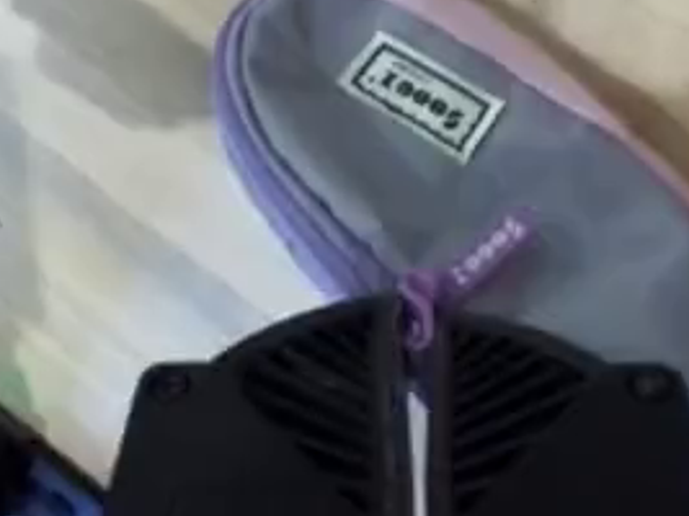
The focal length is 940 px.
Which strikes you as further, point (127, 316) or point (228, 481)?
point (127, 316)

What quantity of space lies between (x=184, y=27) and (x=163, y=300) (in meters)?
0.118

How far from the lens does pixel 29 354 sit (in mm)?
450

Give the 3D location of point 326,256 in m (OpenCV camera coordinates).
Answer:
(-0.004, 0.000, 0.227)

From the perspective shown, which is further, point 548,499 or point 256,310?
point 256,310

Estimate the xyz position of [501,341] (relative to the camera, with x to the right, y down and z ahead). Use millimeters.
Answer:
(26, 14, 157)

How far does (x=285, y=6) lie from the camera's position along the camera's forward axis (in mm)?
253

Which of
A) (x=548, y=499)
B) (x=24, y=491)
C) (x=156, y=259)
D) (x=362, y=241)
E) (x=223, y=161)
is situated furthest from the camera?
(x=24, y=491)

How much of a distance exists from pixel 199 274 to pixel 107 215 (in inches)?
1.85

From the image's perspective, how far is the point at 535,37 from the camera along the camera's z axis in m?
0.279

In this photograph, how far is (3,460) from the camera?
46.8 centimetres

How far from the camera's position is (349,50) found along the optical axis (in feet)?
0.822

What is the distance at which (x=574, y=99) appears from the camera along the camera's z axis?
0.252 metres

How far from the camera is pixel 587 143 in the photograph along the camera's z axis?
24.1cm

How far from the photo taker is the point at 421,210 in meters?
0.232

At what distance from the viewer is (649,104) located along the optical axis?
0.273 meters

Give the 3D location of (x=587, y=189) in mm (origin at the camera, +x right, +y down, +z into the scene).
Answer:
(61, -17, 236)

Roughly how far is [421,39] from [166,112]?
5.33 inches

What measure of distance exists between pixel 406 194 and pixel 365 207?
0.012m

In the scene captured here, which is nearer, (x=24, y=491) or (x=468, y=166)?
(x=468, y=166)

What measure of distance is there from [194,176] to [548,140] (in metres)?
0.164

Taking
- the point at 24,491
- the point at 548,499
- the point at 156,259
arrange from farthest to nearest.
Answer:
the point at 24,491 → the point at 156,259 → the point at 548,499

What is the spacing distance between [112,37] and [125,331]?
0.426ft
